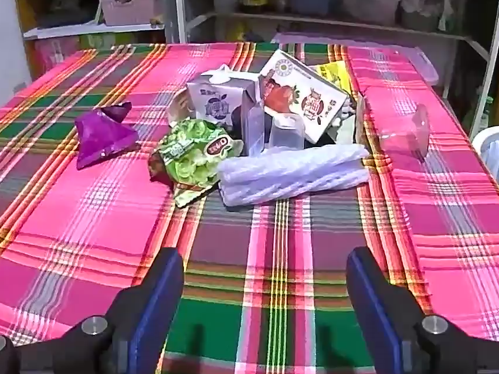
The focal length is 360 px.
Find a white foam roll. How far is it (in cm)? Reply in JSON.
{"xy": [292, 174], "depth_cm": 25.2}
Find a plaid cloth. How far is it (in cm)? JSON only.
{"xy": [271, 278], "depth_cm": 20.6}
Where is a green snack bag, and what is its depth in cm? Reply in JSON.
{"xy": [192, 157], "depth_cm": 26.3}
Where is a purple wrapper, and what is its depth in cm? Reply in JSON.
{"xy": [103, 135], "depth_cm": 30.3}
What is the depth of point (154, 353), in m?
0.078
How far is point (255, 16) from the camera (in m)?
1.287
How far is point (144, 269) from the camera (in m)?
0.208
